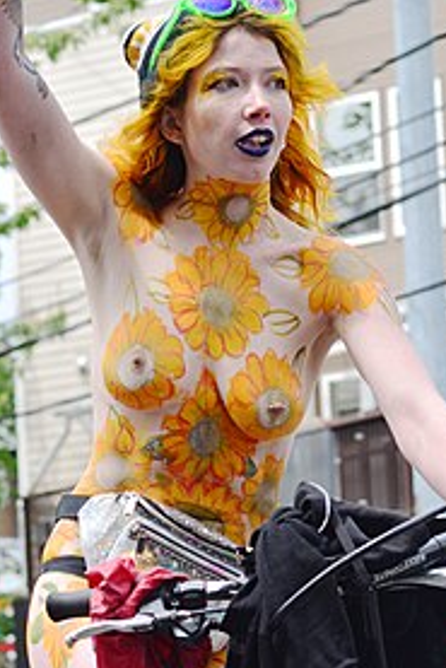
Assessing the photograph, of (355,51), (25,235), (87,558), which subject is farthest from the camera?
(25,235)

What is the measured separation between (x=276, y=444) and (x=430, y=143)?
17212 millimetres

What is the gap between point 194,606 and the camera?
16.4 ft

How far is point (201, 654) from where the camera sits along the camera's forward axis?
5264 millimetres

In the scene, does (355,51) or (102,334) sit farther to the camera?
(355,51)

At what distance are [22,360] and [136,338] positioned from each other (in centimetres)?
4130

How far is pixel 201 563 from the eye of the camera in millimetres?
5244

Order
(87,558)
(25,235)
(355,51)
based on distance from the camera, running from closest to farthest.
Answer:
(87,558) → (355,51) → (25,235)

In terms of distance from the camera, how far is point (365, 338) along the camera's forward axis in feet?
18.3

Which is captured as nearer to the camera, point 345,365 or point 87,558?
point 87,558

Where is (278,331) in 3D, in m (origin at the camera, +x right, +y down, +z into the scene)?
(0.09, 0.00, 5.61)

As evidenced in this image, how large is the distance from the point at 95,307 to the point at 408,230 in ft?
54.9

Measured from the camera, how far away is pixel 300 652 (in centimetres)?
487

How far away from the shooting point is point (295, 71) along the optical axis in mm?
5702

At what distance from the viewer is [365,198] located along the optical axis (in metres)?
38.7

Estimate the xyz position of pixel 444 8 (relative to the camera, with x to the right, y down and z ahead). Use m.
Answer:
(2.55, -3.75, 38.84)

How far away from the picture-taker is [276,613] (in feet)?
16.0

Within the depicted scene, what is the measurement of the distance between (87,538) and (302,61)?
0.90 m

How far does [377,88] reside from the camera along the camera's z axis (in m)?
40.0

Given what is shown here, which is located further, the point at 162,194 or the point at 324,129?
the point at 324,129

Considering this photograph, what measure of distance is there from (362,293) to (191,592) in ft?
2.71

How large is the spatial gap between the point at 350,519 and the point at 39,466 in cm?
4155

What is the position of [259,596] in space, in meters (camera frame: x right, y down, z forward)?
(0.05, 0.38, 4.93)
